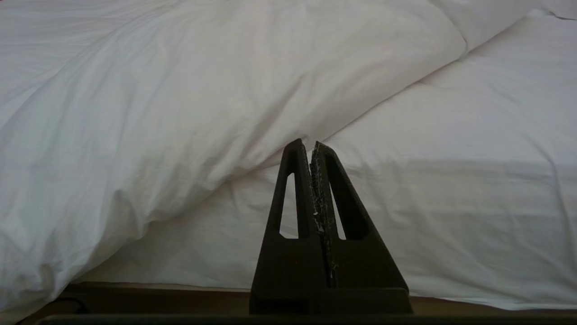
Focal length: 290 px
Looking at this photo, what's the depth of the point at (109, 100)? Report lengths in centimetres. approximately 30.7 cm
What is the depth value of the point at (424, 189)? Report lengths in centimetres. approximately 33.0 cm
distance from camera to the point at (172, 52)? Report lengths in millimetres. approximately 329 mm
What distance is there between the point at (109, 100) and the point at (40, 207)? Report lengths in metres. approximately 0.126 m
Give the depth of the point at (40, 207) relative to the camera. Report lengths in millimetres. approximately 287 mm
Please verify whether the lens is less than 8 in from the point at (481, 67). no
